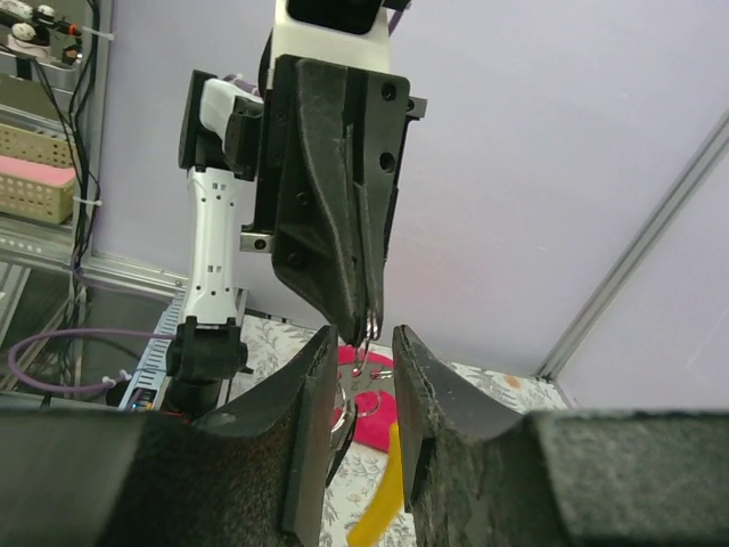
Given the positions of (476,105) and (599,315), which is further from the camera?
(599,315)

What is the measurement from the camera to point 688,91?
2.515 feet

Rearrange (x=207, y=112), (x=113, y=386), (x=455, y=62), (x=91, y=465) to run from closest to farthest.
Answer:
(x=91, y=465) < (x=207, y=112) < (x=113, y=386) < (x=455, y=62)

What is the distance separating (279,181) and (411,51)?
572 millimetres

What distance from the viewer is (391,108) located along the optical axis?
7.86 inches

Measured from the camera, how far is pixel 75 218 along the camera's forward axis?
738 millimetres

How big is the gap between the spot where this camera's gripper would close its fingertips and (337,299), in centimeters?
2.8

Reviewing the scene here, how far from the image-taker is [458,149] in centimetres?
77.8

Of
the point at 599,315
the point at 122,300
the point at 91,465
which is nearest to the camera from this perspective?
the point at 91,465

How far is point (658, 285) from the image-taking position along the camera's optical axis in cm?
85.7

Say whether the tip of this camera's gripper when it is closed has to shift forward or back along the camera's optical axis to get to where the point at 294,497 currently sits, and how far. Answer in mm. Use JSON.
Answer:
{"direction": "back", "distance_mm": 85}

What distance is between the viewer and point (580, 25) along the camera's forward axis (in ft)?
2.278

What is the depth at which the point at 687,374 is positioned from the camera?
764 mm

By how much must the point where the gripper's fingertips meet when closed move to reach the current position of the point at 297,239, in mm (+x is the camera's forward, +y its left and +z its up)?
(57, 32, 36)

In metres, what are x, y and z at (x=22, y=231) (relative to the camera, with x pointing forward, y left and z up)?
(0.780, 0.613, 0.083)

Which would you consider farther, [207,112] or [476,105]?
[476,105]

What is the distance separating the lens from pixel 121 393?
0.587 m

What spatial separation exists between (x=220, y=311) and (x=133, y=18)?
1.445 ft

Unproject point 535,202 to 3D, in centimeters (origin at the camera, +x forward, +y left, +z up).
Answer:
(84.6, -31.9, 14.5)

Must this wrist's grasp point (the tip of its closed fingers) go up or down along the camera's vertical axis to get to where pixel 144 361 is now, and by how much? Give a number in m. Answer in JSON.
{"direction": "down", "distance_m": 0.102}

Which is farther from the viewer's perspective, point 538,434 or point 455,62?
point 455,62

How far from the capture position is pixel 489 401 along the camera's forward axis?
0.085 meters

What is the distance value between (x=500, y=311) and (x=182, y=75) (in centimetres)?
74.8

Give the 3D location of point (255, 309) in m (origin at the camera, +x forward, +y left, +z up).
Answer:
(0.893, 0.226, -0.062)

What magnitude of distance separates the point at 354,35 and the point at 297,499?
0.208 metres

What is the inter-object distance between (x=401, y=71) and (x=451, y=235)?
312mm

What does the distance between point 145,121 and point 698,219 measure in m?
0.975
